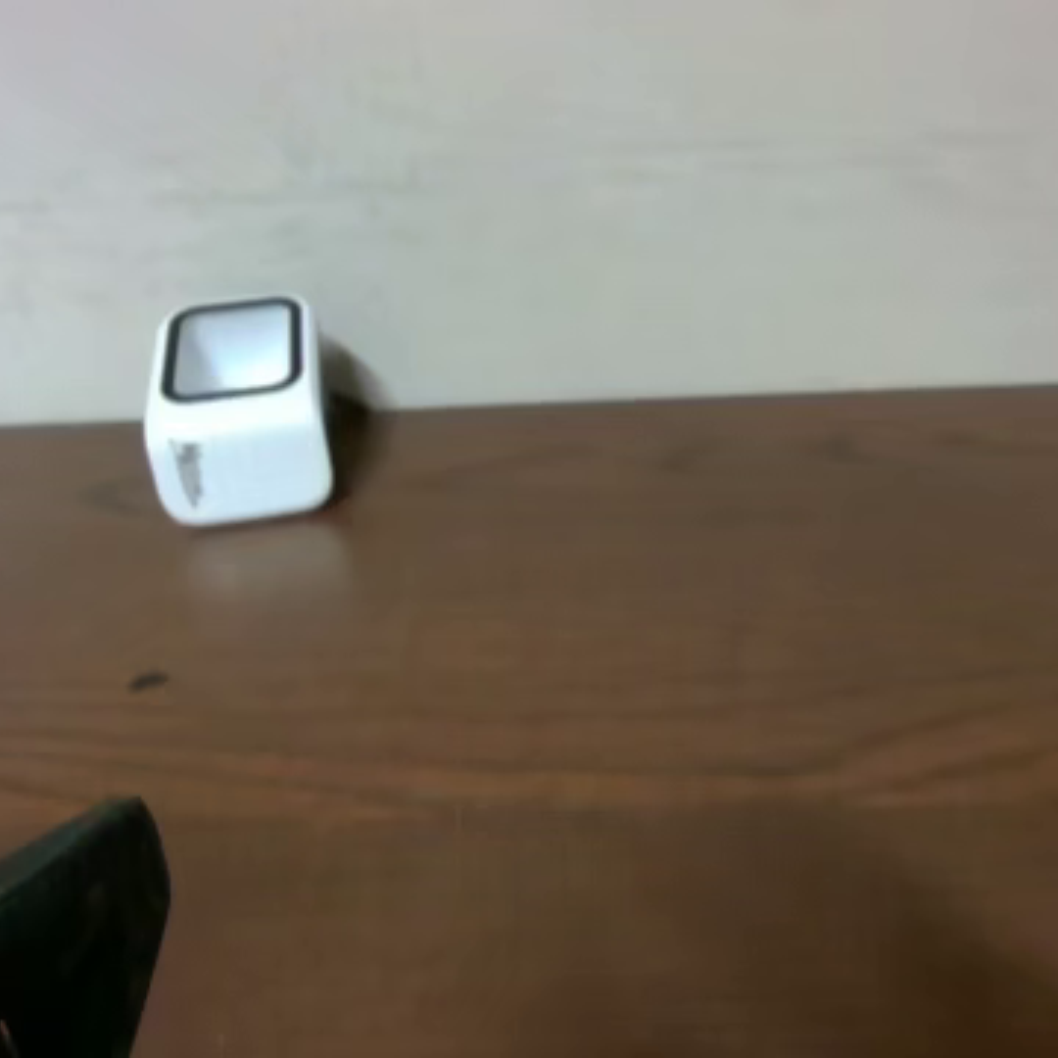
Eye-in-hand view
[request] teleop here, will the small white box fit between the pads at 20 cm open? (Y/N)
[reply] Y
